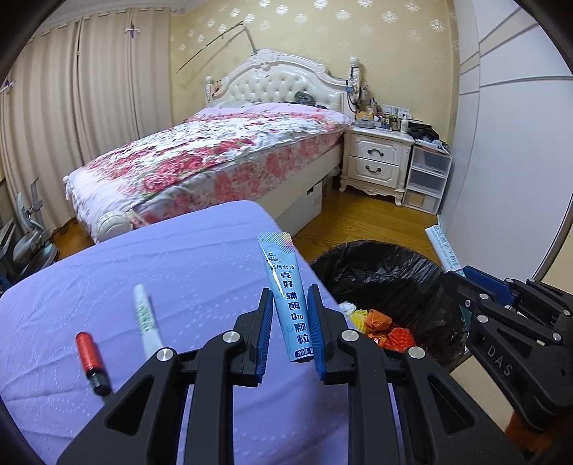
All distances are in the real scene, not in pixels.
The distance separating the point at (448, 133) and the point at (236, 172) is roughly 184.9 cm.
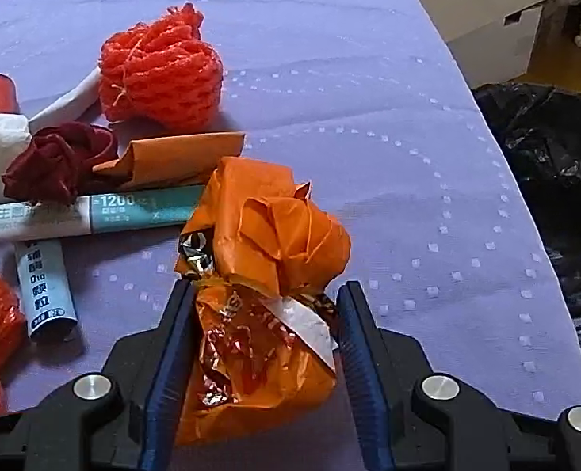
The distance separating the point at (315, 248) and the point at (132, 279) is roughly 8.8 cm.
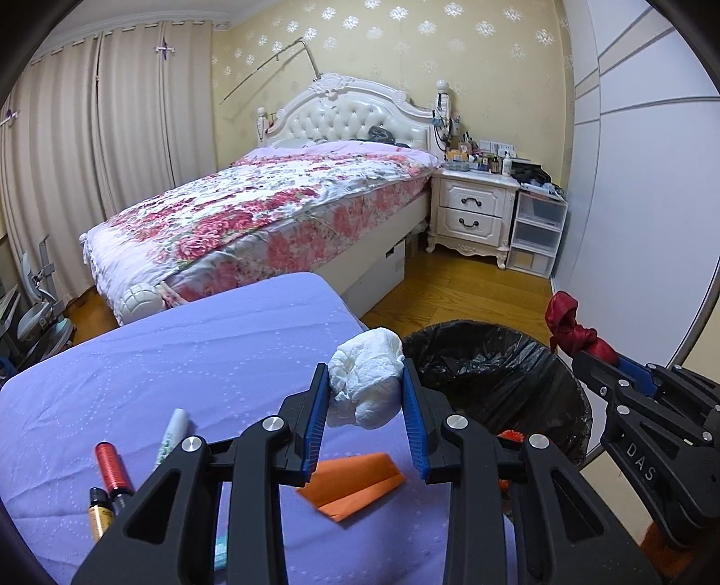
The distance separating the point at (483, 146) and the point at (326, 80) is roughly 136.2 cm.
